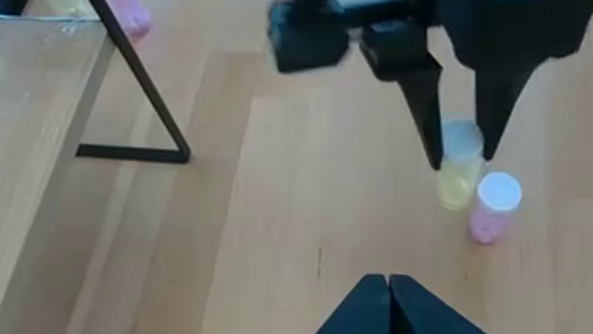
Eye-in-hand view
| est. distance the yellowish medicine bottle located at (458, 175) to the pink bottle located at (492, 204) | 33 millimeters. |
| lens-to-yellowish medicine bottle located at (458, 175) distance | 314 millimeters. |
| the spot at (224, 197) range from camera | 423 millimeters. |
